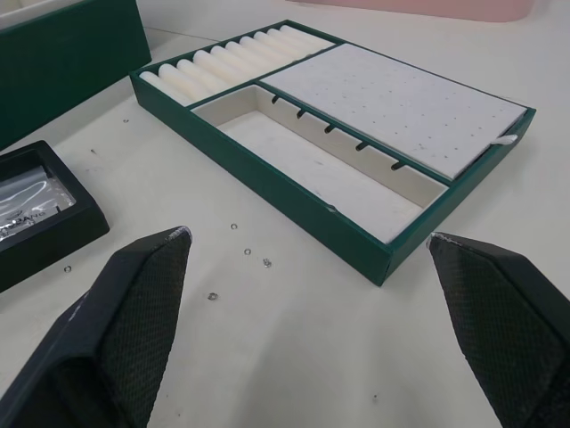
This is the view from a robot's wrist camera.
Q1. Find the real distance, not the image one, between the spot at pixel x=317, y=387 and the spot at pixel x=404, y=414.
A1. Around 3.0 cm, point to point.

Q2. Find the real distance, not the image one, between the spot at pixel x=351, y=186 and the spot at pixel x=451, y=184.
A2. Around 5.0 cm, point to point.

Q3. Find the real distance, not the image one, between the spot at pixel x=396, y=388 and the spot at pixel x=242, y=230.
A3. Around 9.5 cm, point to point.

